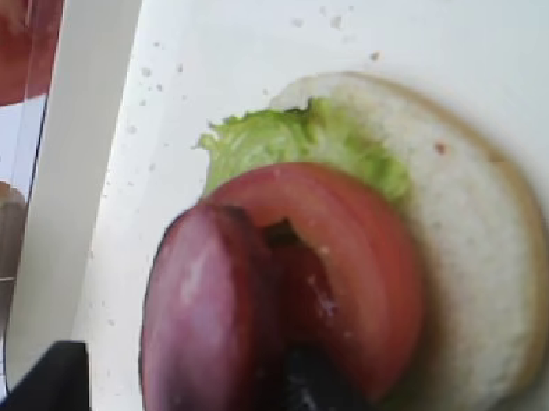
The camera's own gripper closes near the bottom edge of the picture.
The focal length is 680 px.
> What is the depth gap between the gripper fingertips and the tomato slice near (351, 272), along the approach direction only?
0.9 cm along the approach axis.
> Which direction along the image's vertical axis must the gripper shift to point at the meat patty near (212, 340)?
In the picture, up.
> If I wanted my jaws lined up with the meat patty near (212, 340), how far would I slide sideways?
0.4 cm to the right or so.
> I need to point straight at the tomato slice near (351, 272). How much left/right, how much up/down?
Roughly 2.9 cm to the right and 1.9 cm up.
